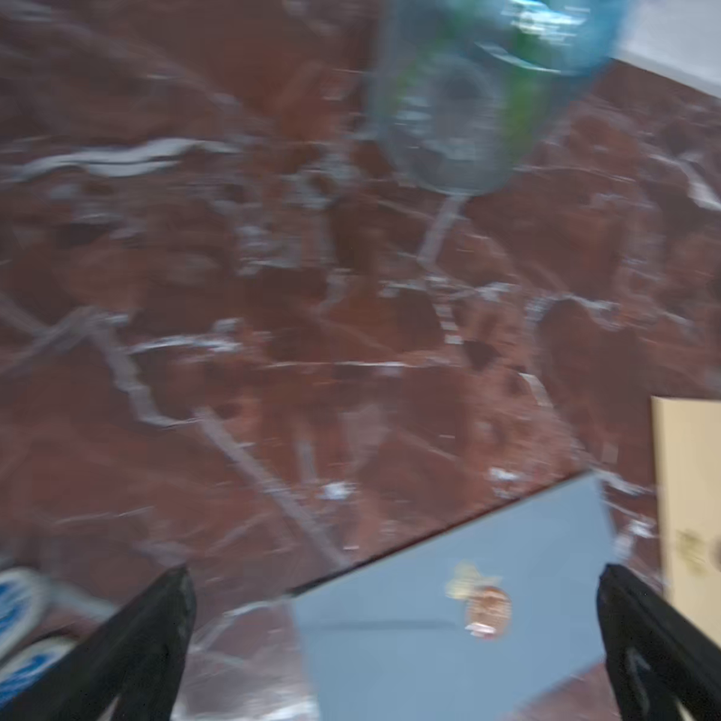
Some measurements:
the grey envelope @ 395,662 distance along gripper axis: 8 cm.
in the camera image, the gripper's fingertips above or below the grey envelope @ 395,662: Above.
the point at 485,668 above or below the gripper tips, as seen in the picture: Below.
